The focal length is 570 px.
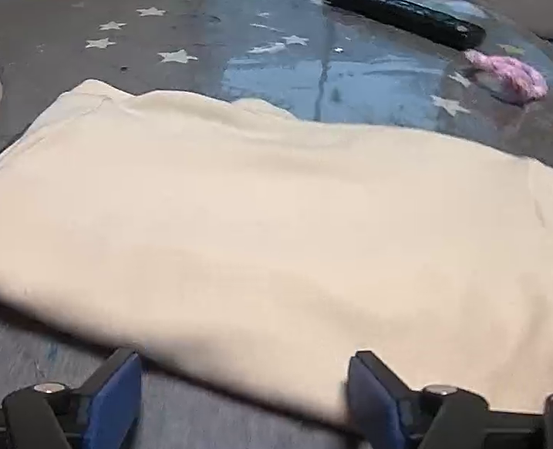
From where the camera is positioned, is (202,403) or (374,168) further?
(374,168)

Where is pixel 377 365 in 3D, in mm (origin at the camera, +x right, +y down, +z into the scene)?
(23, 32, 128)

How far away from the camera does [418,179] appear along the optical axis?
0.235 metres

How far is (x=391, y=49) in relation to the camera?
17.60 inches

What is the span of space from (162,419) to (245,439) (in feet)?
0.088

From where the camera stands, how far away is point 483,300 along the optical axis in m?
0.181

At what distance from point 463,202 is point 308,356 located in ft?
0.312

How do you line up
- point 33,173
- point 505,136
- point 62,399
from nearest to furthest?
point 62,399 → point 33,173 → point 505,136

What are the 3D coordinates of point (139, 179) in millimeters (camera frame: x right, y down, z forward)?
(-55, -18, 226)

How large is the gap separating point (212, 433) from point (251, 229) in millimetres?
75

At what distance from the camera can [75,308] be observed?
18.2 centimetres

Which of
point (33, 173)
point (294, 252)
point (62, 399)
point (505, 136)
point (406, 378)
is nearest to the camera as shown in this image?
point (62, 399)

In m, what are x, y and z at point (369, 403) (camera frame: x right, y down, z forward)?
(0.021, 0.039, 0.120)

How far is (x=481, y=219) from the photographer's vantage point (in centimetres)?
21.1

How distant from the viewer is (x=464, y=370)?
0.548 feet

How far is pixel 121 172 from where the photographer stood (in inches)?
9.00

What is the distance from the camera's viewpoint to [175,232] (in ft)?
0.663

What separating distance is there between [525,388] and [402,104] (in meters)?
0.241

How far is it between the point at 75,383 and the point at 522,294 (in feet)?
0.501

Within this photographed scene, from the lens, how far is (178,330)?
0.176 m

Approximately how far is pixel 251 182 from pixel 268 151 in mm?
27

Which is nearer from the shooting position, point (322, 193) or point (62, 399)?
point (62, 399)

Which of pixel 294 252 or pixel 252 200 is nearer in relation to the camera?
pixel 294 252
